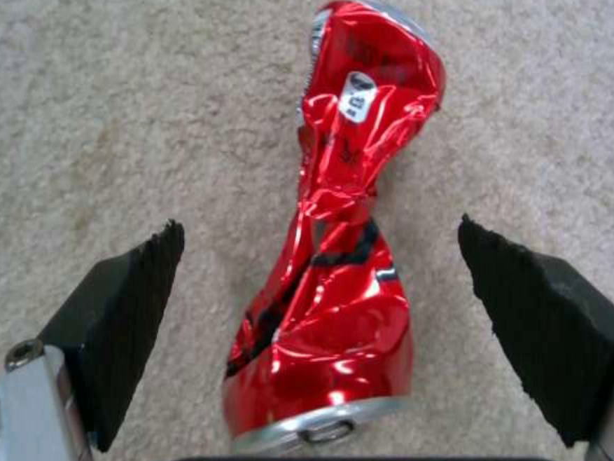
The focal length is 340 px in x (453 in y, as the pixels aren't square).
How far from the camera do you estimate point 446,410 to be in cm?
13.4

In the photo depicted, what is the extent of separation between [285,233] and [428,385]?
0.239 ft

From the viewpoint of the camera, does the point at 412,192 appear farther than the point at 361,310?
Yes

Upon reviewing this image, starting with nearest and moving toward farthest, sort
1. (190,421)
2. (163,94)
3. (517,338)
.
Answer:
(517,338) < (190,421) < (163,94)

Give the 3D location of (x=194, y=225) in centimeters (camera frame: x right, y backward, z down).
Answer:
(-4.6, -13.8, -0.2)

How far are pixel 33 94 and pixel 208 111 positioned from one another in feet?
0.241

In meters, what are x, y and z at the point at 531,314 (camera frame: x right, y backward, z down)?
(0.060, -0.093, 0.017)

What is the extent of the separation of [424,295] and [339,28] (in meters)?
0.087

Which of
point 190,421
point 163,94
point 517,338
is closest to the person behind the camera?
point 517,338

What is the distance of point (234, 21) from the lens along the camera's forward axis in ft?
0.555

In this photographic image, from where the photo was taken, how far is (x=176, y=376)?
0.123 meters

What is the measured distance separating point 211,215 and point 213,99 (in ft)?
0.141

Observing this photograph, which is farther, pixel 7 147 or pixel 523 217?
pixel 523 217

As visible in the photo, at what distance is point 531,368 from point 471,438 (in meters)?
0.051

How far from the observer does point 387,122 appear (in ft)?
0.400

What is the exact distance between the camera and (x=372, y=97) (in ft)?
0.399

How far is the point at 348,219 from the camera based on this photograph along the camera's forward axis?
0.117 metres

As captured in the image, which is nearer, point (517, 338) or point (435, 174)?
point (517, 338)

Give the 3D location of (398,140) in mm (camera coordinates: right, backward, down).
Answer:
(33, -124, -24)

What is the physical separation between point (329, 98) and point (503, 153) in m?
0.104

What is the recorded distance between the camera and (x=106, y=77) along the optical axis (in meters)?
0.150

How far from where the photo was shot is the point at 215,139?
15.0cm

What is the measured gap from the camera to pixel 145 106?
0.149 metres
